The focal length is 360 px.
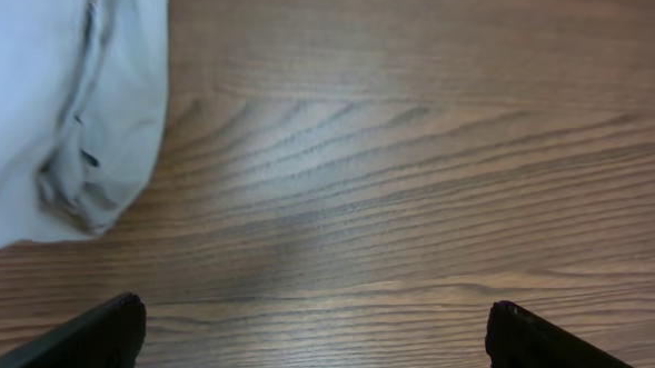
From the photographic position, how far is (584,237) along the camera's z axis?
0.29 meters

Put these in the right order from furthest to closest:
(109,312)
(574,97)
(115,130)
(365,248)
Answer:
1. (574,97)
2. (365,248)
3. (115,130)
4. (109,312)

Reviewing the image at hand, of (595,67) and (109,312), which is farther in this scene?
(595,67)

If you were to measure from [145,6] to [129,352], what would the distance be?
0.16 metres

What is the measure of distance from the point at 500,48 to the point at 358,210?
0.15 meters

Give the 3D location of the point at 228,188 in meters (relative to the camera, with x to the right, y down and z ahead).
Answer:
(-0.060, 0.003, 0.217)

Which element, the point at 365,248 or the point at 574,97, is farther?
the point at 574,97

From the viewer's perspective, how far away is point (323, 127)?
230 mm

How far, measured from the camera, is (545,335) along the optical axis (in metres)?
0.07

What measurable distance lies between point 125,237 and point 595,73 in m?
0.35

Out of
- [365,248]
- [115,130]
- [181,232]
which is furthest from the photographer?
[365,248]

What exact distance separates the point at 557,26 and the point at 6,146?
34.3 centimetres

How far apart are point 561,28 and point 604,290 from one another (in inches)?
8.27

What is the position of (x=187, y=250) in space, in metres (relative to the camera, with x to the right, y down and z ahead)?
(-0.084, 0.040, 0.213)

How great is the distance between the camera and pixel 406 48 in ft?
0.79

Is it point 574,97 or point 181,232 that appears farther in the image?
point 574,97

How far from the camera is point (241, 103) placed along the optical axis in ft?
0.71

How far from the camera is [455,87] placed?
0.25m

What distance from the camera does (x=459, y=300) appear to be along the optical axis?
26.2cm

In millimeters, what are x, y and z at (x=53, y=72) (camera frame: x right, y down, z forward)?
(-114, -46, 147)

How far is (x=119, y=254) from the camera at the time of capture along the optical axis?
0.20 metres

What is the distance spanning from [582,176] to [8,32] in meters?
0.36

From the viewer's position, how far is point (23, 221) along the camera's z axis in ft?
0.52
